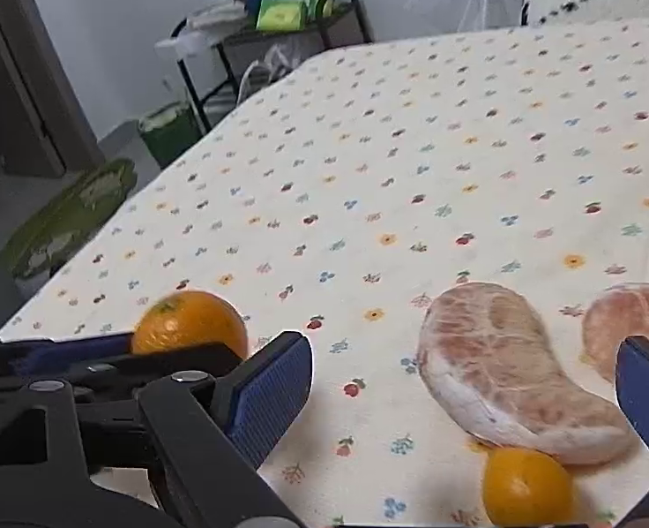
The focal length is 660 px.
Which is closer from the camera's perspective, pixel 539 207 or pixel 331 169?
pixel 539 207

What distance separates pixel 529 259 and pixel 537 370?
7.1 centimetres

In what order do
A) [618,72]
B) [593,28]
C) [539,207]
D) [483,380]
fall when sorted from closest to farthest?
1. [483,380]
2. [539,207]
3. [618,72]
4. [593,28]

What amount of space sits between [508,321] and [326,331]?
3.06 inches

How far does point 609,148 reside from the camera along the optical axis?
290 mm

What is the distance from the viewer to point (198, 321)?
0.21m

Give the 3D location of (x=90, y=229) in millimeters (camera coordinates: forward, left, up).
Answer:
(2279, 854, 105)

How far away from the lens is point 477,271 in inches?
10.12

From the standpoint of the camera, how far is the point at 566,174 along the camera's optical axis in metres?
0.29

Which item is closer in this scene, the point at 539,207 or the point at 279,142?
the point at 539,207

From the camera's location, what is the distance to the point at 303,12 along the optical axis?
1754 mm

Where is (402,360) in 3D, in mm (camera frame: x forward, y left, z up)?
(234, -27, -35)

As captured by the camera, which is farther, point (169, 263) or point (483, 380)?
point (169, 263)

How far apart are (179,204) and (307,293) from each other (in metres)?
0.15

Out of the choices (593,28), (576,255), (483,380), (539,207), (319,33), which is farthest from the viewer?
(319,33)

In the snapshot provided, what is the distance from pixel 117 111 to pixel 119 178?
398 mm

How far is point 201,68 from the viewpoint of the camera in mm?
2104

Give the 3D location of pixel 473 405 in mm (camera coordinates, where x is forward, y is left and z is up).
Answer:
(182, -41, -41)

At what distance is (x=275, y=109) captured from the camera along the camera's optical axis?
0.48 m

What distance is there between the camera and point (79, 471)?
7.1 cm

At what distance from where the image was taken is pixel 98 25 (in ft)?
8.21

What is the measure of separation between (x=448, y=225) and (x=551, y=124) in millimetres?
94

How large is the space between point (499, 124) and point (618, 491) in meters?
0.23
